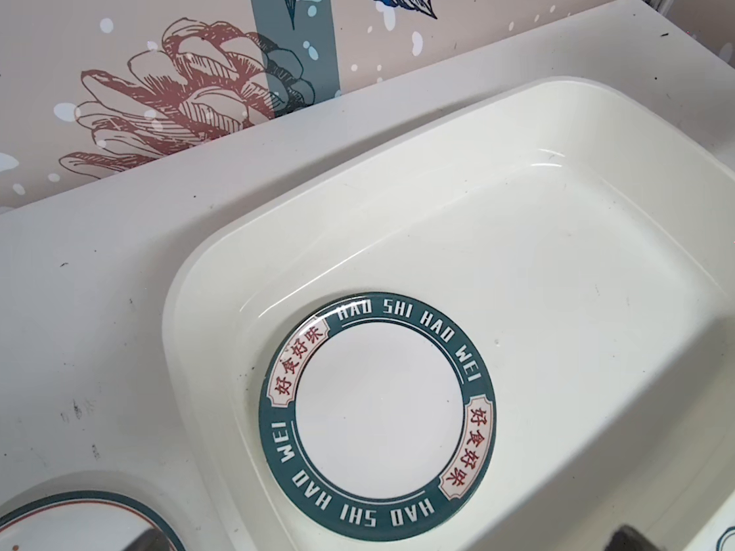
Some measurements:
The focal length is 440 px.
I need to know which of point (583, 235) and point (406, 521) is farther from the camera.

Point (583, 235).

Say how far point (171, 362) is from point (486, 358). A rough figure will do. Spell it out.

Ten inches.

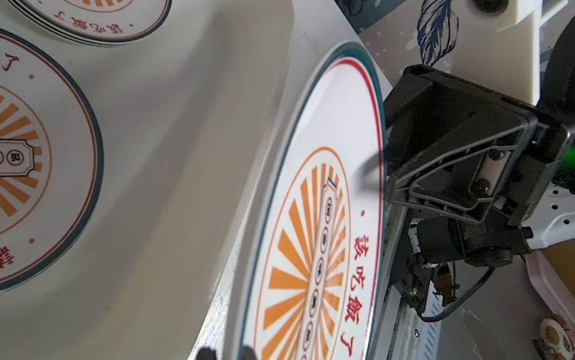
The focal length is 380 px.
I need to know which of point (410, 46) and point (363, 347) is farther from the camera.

Point (410, 46).

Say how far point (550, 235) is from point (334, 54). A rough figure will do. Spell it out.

Nineteen inches.

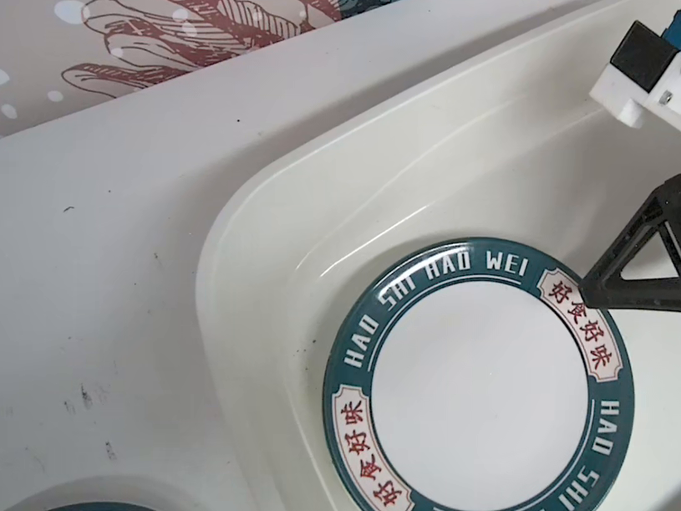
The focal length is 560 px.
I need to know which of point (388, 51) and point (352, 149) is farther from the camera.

Point (388, 51).

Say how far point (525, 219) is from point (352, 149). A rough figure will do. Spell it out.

Five inches.

